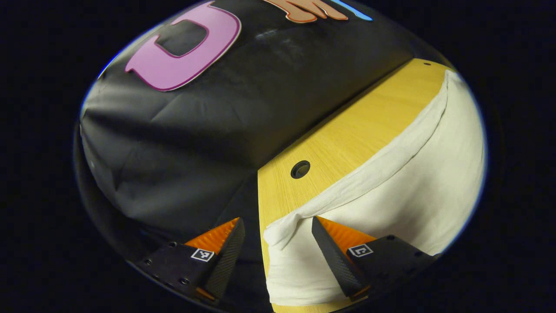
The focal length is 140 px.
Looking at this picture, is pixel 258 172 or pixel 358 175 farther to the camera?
pixel 258 172

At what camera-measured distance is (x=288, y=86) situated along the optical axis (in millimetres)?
299

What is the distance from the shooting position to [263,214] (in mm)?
284

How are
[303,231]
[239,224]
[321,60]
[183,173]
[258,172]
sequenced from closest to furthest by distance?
[239,224]
[303,231]
[321,60]
[183,173]
[258,172]

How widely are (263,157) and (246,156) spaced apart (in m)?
0.051

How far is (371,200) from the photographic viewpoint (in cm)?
14.8

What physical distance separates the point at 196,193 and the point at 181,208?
3.53 inches

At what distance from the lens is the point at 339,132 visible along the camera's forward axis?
0.319 metres

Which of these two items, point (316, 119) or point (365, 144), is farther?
point (316, 119)

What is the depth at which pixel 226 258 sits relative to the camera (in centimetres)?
8.2

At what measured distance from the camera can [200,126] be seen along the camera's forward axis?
0.307 m

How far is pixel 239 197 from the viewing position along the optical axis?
452mm

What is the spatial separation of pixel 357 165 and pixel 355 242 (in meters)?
0.165

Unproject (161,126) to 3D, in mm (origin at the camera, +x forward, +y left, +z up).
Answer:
(258, 303, 96)

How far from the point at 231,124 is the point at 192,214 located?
0.360m

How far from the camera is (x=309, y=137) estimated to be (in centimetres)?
39.9

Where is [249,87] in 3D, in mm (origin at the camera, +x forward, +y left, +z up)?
(276, 64, 187)
